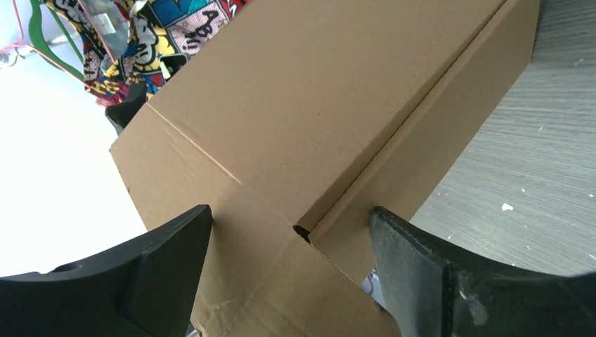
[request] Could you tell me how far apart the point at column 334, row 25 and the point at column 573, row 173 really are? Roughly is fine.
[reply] Best guess: 18 centimeters.
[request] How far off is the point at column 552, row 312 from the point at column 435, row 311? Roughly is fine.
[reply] Close to 3 centimeters.
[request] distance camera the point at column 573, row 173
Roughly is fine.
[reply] Roughly 20 centimeters from the viewpoint.
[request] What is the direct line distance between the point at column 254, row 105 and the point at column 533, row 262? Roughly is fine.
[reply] roughly 27 centimeters
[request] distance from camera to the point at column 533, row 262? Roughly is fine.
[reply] 26 centimeters from the camera.
